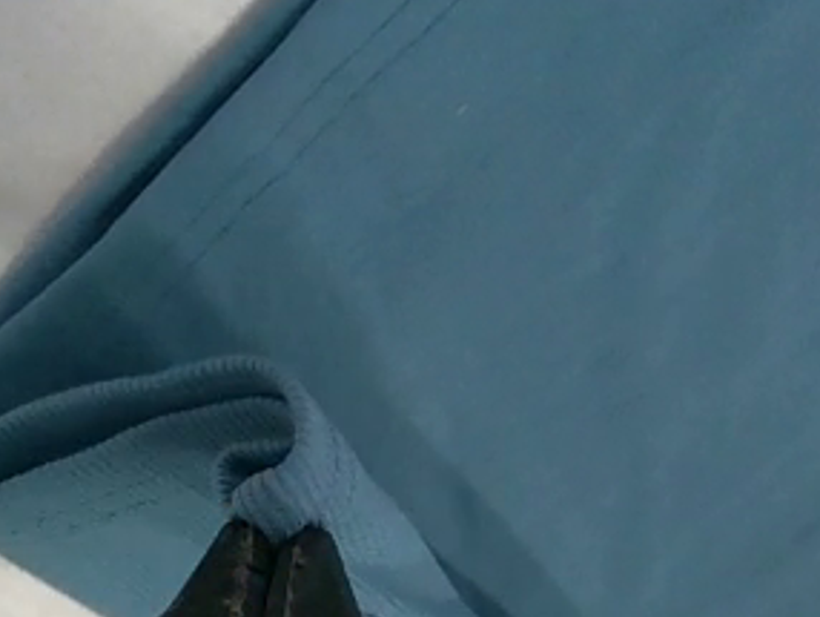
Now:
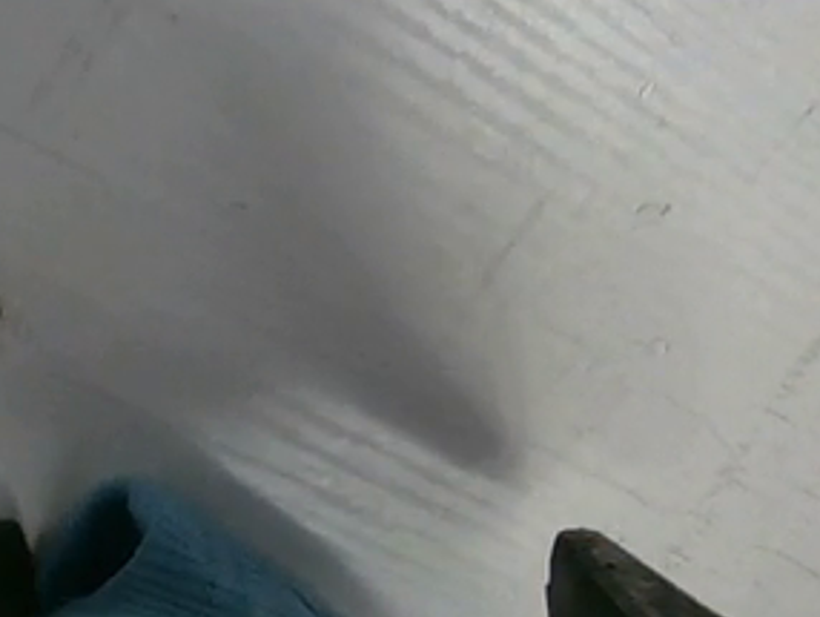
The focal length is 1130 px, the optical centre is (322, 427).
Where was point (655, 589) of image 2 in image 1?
on the gripper
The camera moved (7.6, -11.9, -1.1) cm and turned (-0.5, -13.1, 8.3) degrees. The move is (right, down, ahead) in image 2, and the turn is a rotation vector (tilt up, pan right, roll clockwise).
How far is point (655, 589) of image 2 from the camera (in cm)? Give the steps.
Match in image 1: it moves with the camera, so can't triangulate
Estimated depth: about 11.6 cm
